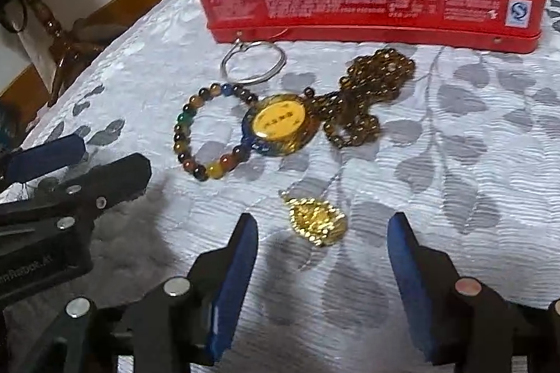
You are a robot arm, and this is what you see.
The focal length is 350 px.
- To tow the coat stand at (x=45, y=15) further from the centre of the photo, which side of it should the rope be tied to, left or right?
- left
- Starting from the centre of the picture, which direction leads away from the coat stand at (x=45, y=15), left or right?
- right
